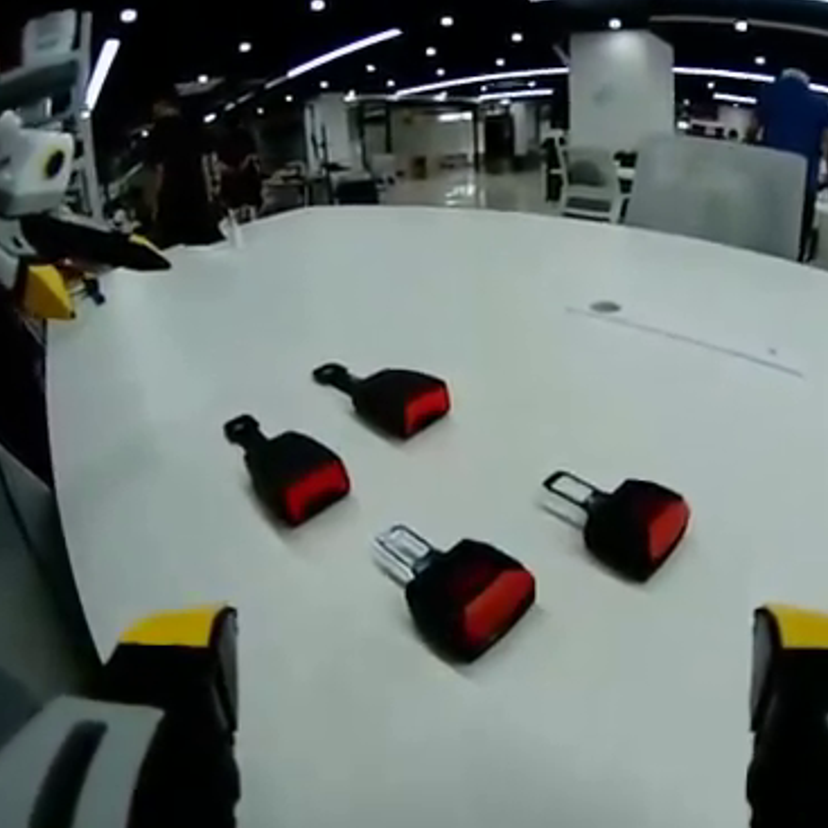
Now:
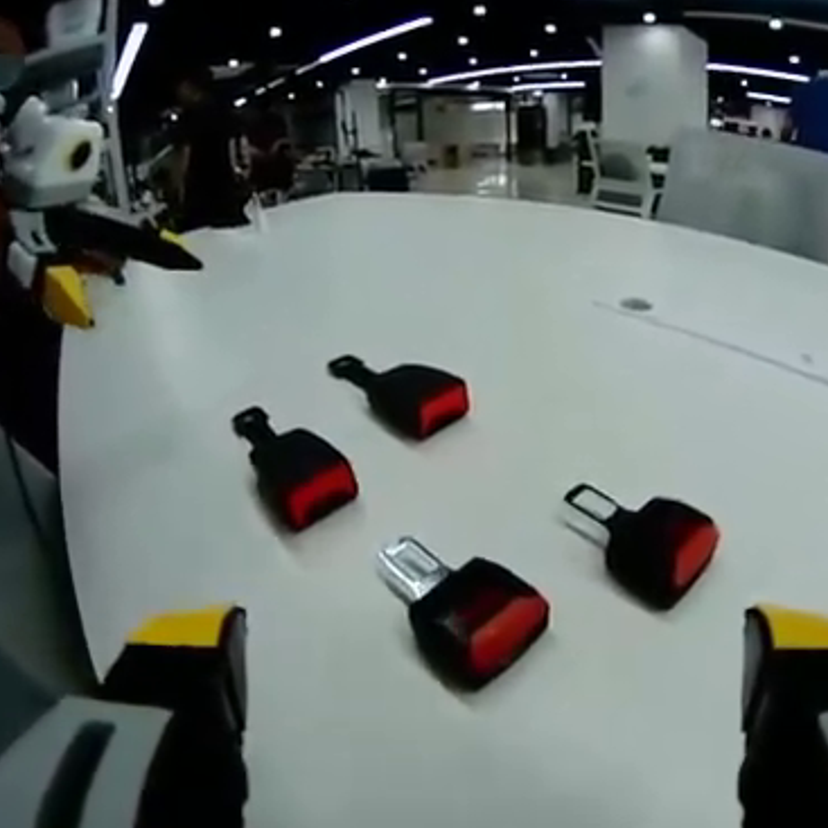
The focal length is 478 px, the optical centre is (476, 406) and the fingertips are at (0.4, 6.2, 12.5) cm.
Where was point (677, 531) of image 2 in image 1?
[650, 509]
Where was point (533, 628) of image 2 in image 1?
[521, 602]
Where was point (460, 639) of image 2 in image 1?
[454, 615]
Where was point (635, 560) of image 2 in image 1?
[611, 538]
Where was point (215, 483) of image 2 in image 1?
[210, 486]
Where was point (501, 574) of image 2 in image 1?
[489, 552]
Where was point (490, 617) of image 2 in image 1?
[481, 593]
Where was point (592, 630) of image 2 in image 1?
[574, 602]
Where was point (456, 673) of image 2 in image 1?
[451, 646]
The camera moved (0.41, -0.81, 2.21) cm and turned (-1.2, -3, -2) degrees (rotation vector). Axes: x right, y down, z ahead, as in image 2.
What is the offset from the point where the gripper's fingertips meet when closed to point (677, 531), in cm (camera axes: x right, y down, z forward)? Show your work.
Match in image 1: (650, 509)
Lens distortion: too large to triangulate
Depth by eye ≈ 21.2 cm
Right of the camera ≈ 9.8 cm
Down from the camera ≈ 6.1 cm
Offset = (right, down, depth) − fingertips = (9.8, 6.1, 21.2) − (0.4, 6.2, 12.5) = (9.4, -0.1, 8.7) cm
If I closed now, would that point be between the fingertips? no
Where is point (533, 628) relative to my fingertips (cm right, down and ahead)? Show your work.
Match in image 1: (521, 602)
Lens distortion: too large to triangulate
Depth by eye ≈ 18.7 cm
Right of the camera ≈ 2.4 cm
Down from the camera ≈ 9.4 cm
Offset = (right, down, depth) − fingertips = (2.4, 9.4, 18.7) − (0.4, 6.2, 12.5) = (2.0, 3.2, 6.2) cm
If I closed now, would that point be between the fingertips? no
